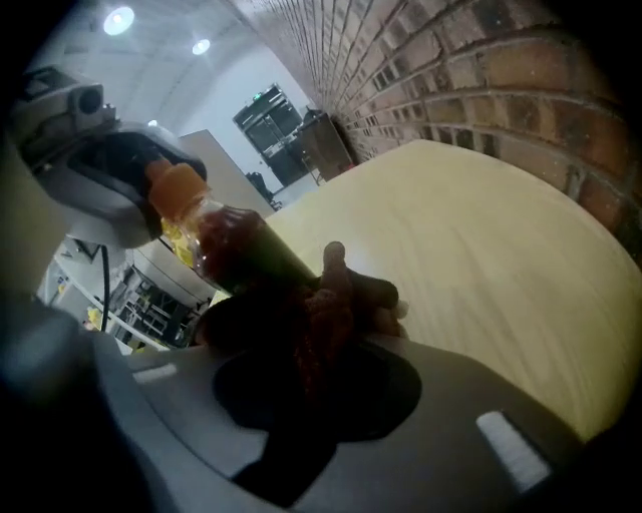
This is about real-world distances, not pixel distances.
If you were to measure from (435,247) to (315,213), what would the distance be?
235 millimetres

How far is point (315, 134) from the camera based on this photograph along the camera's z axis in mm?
1414

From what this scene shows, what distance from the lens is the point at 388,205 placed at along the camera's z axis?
0.197 meters

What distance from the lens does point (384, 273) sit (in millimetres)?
132

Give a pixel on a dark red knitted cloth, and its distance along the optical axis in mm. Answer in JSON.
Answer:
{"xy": [326, 302], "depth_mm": 88}

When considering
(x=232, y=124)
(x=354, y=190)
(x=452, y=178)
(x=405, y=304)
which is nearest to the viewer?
(x=405, y=304)

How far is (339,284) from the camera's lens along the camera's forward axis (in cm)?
10.1

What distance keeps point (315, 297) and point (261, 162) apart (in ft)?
18.256

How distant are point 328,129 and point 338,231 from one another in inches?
69.49

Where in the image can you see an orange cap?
(181,191)

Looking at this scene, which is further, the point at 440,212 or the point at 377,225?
the point at 377,225

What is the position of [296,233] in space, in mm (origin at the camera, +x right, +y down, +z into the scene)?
(-49, -31, 291)

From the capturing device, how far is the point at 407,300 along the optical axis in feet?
0.343

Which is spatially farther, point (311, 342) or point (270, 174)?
point (270, 174)

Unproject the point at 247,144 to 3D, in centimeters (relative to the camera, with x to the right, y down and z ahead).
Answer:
(-240.1, -339.1, 403.0)

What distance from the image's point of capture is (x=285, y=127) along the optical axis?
12.811 feet

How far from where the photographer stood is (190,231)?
79 millimetres

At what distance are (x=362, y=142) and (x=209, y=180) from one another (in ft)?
5.043

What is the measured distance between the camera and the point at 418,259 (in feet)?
0.400
